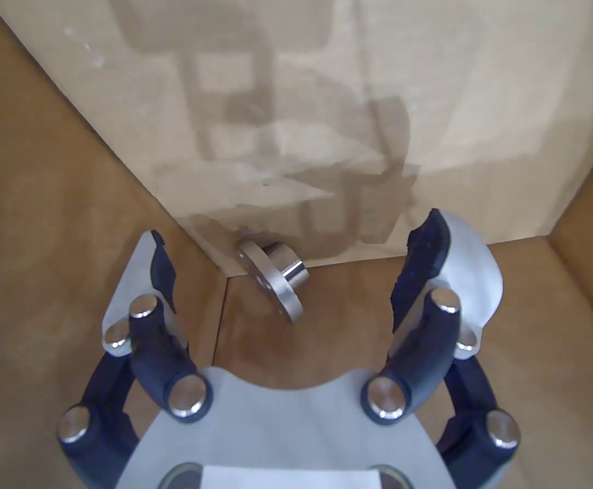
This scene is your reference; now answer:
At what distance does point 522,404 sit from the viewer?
0.124 m

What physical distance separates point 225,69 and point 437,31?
0.246 feet

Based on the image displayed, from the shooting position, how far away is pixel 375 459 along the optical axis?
53mm

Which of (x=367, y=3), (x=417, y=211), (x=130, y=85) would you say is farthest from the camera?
(x=417, y=211)

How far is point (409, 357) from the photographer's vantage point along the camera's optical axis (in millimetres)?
68

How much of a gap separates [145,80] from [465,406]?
15.2cm

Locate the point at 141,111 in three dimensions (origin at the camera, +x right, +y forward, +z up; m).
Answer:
(-0.065, 0.101, 0.054)

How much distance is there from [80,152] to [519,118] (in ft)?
0.624

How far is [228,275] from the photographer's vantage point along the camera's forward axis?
0.206 m

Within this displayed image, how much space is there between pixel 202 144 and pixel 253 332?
12.8 cm

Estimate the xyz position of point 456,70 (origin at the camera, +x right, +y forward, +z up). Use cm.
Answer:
(5.9, 8.7, 6.3)

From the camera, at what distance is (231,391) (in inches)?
2.47

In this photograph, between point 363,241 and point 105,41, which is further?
point 363,241

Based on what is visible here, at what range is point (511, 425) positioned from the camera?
0.065m

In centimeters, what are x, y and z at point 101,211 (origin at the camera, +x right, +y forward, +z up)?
(-9.0, 11.7, 1.5)

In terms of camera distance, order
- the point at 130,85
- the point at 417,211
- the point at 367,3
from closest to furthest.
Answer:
the point at 367,3 < the point at 130,85 < the point at 417,211

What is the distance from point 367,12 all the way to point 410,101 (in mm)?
37

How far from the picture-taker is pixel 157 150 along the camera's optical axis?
0.116 meters

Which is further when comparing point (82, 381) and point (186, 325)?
point (186, 325)

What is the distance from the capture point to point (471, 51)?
0.082 metres

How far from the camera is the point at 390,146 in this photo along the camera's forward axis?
0.114 meters

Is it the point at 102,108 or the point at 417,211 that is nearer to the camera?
the point at 102,108

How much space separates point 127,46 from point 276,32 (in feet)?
0.172
